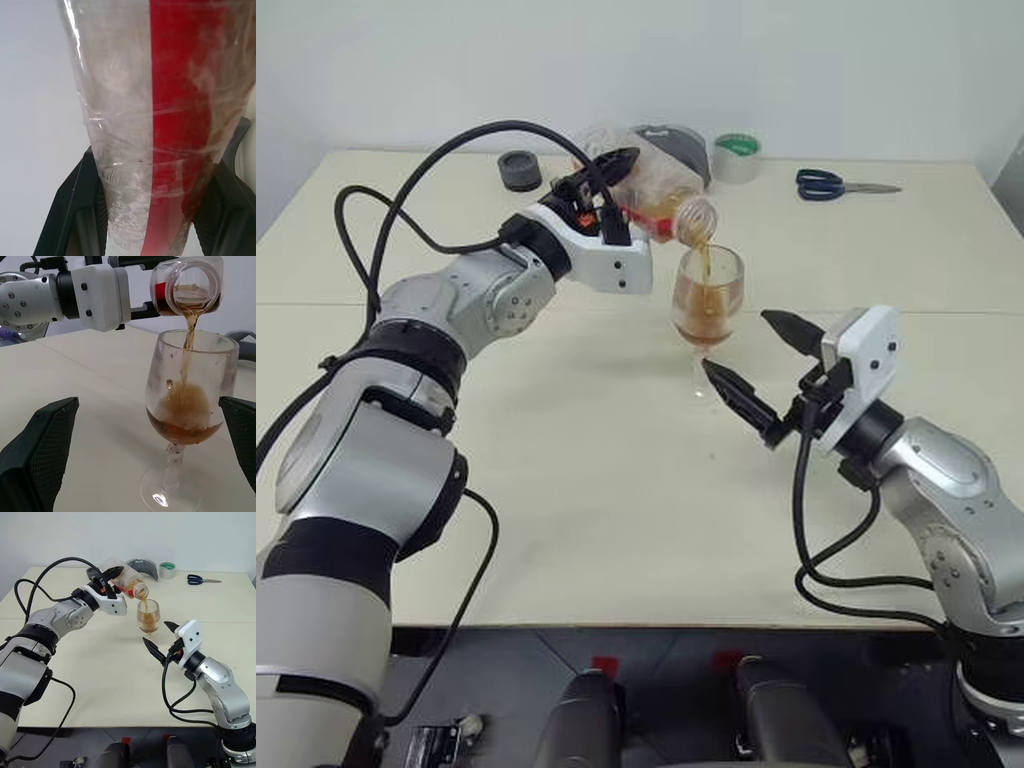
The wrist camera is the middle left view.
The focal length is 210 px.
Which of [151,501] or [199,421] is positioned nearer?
[199,421]

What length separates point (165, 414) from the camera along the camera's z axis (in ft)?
0.543

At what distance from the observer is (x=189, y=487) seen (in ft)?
0.774

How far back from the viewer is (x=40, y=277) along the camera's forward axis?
0.638 ft

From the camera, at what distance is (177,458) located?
20.9cm

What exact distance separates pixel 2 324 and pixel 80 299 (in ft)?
0.309

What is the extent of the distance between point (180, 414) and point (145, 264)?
13.8cm

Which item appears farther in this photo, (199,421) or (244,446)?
(199,421)

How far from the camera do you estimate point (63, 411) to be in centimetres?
8.2

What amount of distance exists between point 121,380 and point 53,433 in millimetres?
390

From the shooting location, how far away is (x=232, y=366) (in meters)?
0.150

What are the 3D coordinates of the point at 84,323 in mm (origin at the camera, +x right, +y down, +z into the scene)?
(-39, -54, 188)

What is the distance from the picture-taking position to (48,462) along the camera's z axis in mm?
67

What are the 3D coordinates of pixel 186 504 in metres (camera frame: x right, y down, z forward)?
(0.062, 0.127, 0.220)

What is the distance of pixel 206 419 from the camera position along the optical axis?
0.520 feet

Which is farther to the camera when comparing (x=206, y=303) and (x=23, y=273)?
(x=23, y=273)

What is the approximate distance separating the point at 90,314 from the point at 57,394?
0.263 m

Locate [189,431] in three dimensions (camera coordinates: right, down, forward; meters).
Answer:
(0.047, 0.037, 0.161)

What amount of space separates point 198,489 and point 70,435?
0.202m

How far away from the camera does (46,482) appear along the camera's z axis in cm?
6.6

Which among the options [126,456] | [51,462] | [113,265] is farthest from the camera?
[126,456]

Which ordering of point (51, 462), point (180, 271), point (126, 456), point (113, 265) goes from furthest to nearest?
point (126, 456) > point (113, 265) > point (180, 271) > point (51, 462)

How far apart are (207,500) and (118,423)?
16.0 cm
